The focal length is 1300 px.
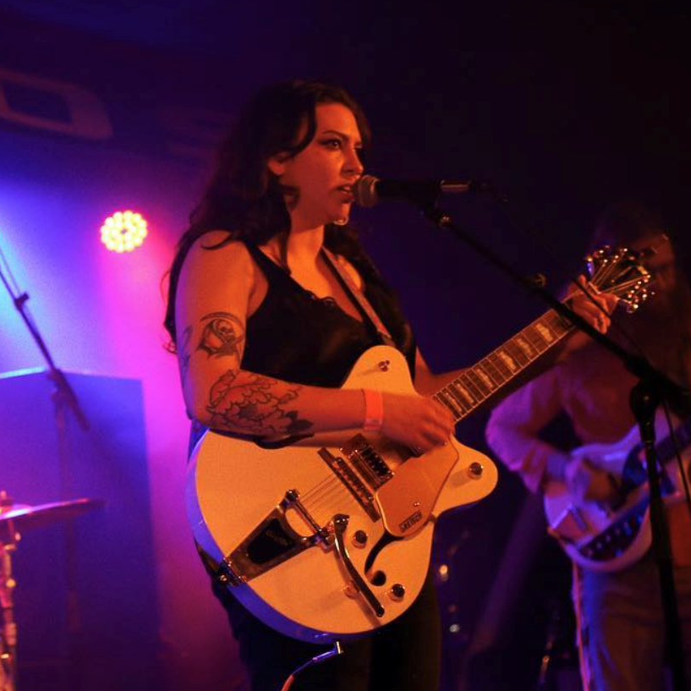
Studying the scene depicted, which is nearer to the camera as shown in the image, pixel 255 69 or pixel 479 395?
pixel 479 395

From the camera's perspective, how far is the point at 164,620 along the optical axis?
7.03m

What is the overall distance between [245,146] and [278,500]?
0.89 metres

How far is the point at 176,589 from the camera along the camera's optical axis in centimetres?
721

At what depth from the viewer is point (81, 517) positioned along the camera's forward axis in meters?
6.43

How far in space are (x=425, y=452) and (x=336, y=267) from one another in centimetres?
54

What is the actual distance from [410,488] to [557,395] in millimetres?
2000

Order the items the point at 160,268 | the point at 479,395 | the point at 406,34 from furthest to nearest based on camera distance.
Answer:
the point at 160,268 → the point at 406,34 → the point at 479,395

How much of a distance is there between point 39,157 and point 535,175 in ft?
8.36

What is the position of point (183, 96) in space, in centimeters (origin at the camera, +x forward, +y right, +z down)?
(689, -87, -133)

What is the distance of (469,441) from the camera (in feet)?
23.0

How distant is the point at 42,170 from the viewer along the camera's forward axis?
674 cm

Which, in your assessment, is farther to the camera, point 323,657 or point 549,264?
point 549,264

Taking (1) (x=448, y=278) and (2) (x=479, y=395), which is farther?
(1) (x=448, y=278)

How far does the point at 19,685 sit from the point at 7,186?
2.50 meters

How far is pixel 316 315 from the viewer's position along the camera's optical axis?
293cm

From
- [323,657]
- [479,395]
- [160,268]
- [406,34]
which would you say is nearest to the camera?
[323,657]

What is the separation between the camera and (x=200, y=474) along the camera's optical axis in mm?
2706

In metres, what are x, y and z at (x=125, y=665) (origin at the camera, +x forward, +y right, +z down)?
(6.39, -1.09, 1.58)

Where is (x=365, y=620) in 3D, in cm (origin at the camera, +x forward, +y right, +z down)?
(267, 4, 56)

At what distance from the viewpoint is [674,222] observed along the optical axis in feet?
20.4

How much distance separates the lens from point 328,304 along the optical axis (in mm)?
2976

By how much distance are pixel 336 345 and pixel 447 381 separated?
422 mm
